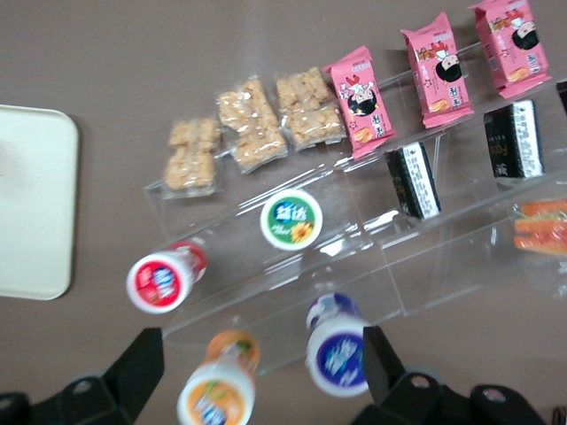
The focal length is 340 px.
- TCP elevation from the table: 32.5 cm
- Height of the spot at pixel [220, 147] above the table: 2.3 cm
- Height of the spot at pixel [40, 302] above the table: 0.0 cm
